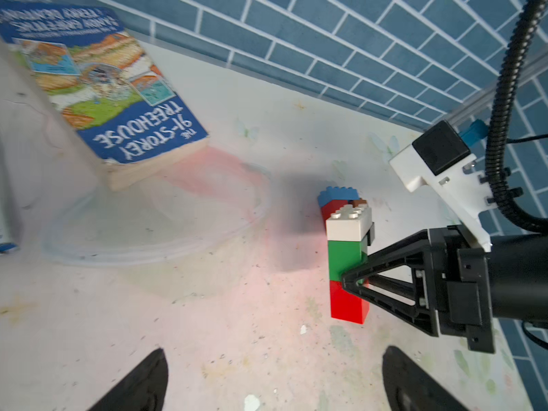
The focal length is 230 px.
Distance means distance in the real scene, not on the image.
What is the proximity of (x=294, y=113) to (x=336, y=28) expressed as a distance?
145mm

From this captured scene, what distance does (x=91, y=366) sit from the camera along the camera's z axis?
19.6 centimetres

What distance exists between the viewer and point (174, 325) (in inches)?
9.25

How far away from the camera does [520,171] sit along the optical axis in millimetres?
565

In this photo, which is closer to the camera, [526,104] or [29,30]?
[29,30]

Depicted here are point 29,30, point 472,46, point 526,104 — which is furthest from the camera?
point 526,104

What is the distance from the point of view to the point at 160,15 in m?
0.356

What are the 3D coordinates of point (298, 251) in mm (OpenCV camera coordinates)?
(37, 65, 339)

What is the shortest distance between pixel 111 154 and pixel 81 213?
0.209 feet

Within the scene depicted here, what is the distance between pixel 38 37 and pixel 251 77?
0.302 meters

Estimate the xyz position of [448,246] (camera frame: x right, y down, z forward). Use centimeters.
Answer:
(13.3, 3.0, 17.3)

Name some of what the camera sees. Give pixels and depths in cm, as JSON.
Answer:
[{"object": "white oblong brick", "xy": [347, 222], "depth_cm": 21.5}]

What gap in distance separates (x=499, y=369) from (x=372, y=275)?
1.792 feet

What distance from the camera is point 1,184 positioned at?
8.42 inches

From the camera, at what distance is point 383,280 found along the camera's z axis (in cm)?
21.2

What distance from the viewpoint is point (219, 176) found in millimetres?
323

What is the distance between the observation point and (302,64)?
1.530 ft

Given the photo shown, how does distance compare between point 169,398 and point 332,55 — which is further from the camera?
point 332,55
